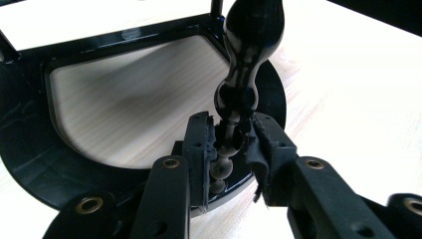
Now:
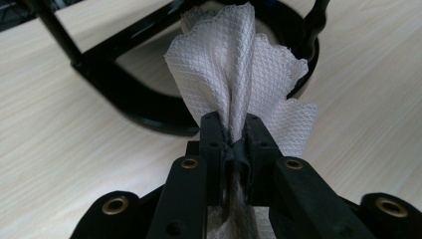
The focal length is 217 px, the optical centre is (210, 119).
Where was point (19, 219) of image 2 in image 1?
out of view
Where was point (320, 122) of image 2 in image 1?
hidden
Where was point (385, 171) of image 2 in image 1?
hidden
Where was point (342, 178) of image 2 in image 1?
hidden
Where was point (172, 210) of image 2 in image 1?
on the gripper
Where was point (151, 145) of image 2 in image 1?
hidden
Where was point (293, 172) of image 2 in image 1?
on the gripper
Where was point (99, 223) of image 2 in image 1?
on the gripper
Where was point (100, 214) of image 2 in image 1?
on the gripper
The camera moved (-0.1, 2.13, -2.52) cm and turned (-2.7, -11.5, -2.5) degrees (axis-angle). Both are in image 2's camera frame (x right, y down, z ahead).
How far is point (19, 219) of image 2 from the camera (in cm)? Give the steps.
Same point in image 1: out of view, so can't triangulate
Depth ≈ 17.1 cm
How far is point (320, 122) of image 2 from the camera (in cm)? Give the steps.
Same point in image 1: hidden, so can't triangulate
Depth ≈ 20.4 cm
